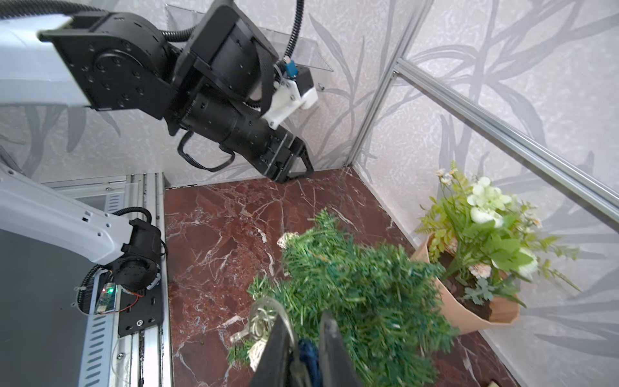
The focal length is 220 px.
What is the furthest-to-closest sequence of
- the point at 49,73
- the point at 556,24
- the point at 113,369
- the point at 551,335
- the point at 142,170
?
1. the point at 142,170
2. the point at 551,335
3. the point at 556,24
4. the point at 113,369
5. the point at 49,73

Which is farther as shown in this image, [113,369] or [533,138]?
[533,138]

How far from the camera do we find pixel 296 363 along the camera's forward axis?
0.243 feet

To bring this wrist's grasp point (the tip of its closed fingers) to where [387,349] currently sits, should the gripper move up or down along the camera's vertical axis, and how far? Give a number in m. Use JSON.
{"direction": "down", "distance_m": 0.091}

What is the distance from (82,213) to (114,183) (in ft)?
1.195

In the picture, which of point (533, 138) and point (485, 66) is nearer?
point (533, 138)

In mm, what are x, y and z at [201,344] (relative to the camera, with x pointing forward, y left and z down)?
(424, 197, 272)

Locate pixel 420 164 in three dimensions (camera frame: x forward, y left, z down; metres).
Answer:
(0.712, -0.387, -0.092)

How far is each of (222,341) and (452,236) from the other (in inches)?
20.78

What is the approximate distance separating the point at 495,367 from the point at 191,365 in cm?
69.6

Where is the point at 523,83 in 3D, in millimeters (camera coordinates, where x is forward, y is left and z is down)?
(474, -484, -226)

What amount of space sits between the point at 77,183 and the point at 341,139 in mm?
845

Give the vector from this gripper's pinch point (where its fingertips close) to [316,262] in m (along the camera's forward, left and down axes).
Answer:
(0.105, -0.012, 0.008)

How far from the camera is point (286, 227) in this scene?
0.650 m

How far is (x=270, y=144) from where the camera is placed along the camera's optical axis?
0.296 m

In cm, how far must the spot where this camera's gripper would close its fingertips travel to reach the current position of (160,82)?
21.4

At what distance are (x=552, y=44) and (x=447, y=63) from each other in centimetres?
20.1

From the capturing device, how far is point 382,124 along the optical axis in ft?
2.682

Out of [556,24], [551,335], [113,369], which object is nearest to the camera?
[113,369]

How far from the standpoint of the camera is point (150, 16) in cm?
43.3

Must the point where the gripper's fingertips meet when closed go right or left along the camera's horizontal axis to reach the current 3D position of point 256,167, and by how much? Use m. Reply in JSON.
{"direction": "left", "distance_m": 0.065}

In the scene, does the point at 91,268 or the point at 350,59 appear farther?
the point at 350,59

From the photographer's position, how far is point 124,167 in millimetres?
617

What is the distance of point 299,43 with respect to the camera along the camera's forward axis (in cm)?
57.5

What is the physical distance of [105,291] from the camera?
438 mm

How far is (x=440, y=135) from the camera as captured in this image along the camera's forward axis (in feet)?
2.110

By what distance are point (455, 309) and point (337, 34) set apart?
2.205ft
